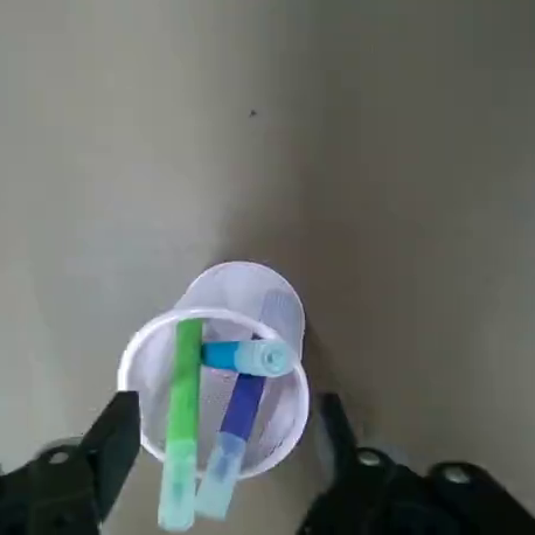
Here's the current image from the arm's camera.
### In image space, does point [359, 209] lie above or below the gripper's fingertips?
above

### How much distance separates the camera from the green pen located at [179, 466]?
approx. 20.3 centimetres

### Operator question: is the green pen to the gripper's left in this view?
yes

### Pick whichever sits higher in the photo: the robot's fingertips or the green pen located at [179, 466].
the robot's fingertips

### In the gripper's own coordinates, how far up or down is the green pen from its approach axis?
down by 4.7 centimetres

